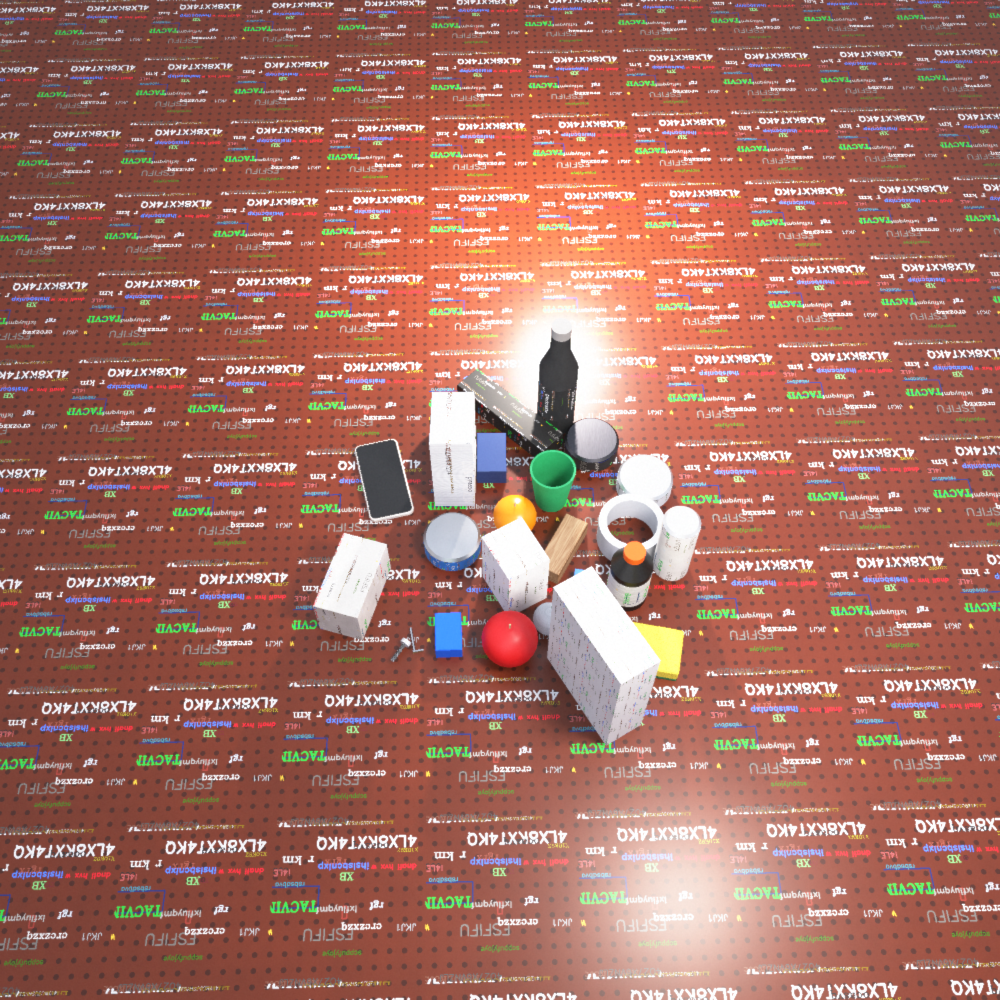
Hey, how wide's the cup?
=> Approximately 0.2 feet.
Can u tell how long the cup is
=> Approximately 0.3 feet.
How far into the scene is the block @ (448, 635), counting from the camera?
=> Approximately 5.1 feet.
